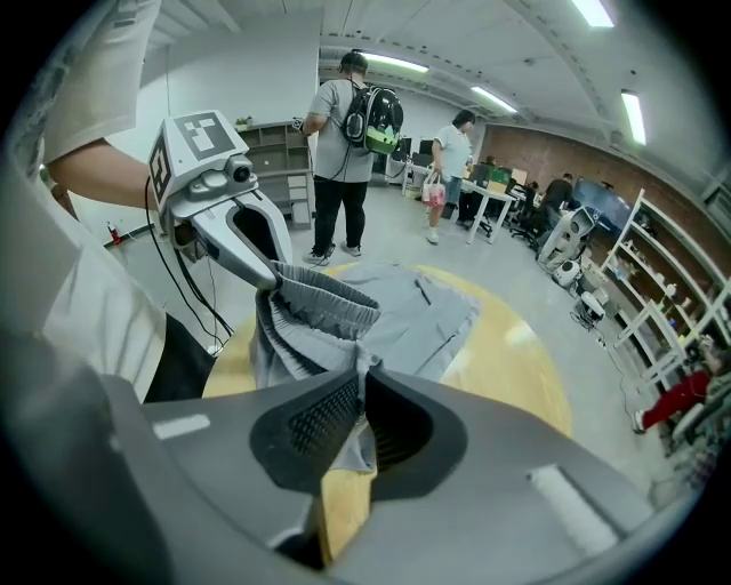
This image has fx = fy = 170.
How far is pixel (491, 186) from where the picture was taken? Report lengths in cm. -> It's 171.7 cm away.
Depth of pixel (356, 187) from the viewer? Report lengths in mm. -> Pixel (356, 187) sits about 1301 mm away.
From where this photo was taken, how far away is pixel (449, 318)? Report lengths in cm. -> It's roughly 29.1 cm from the lens.
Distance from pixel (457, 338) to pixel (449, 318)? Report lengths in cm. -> It's about 4.3 cm.
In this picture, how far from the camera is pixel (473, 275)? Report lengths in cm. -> Around 169.0 cm.
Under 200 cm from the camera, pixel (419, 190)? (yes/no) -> No.
